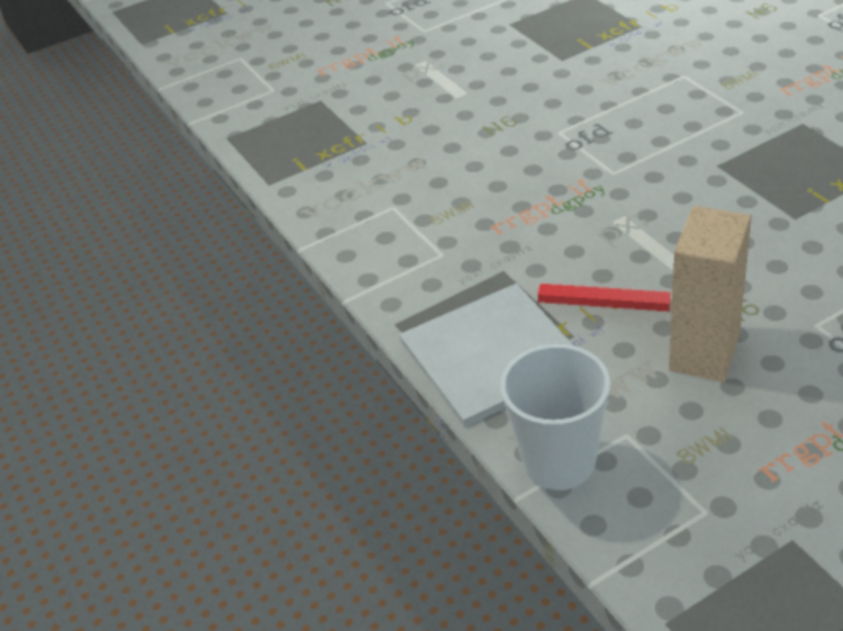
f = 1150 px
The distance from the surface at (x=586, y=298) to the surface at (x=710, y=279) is 14.0 centimeters.
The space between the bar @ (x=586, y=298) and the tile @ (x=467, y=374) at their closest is 0.6 centimeters.
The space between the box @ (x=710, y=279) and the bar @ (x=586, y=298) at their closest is 1.7 centimeters.
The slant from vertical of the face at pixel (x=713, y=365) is 0 deg.
